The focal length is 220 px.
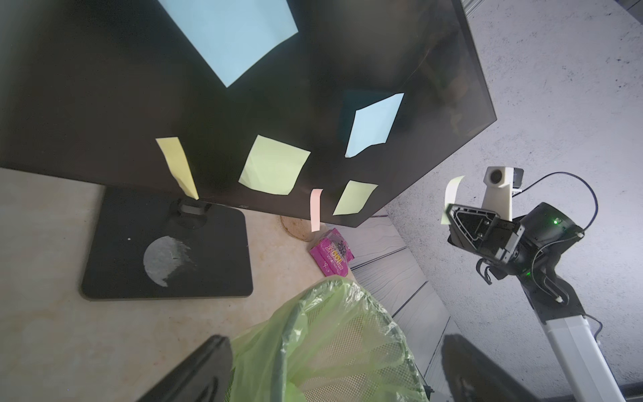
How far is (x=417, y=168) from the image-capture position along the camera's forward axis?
44.7 cm

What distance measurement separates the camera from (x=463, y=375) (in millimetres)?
76

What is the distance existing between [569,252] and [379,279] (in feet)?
1.752

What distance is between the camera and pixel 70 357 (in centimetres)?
26.5

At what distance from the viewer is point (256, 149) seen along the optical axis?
0.277 metres

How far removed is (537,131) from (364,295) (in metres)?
0.662

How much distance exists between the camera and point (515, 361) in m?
0.669

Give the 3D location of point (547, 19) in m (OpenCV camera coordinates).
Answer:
(0.567, -0.458, 0.577)

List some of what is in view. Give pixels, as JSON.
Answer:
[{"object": "pale yellow-green paper sticky note", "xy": [452, 196]}]

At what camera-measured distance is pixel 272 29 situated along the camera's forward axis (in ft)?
0.608

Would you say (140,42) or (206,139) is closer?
(140,42)

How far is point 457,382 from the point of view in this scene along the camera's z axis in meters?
0.080

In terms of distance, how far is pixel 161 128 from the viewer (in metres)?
0.218

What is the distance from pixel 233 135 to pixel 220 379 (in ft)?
0.736

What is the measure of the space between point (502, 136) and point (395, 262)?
487 mm

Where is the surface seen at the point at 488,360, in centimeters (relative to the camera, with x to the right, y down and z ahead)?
(5.4, 4.7, 7.5)

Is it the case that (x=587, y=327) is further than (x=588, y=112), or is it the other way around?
(x=588, y=112)

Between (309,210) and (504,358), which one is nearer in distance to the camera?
(309,210)
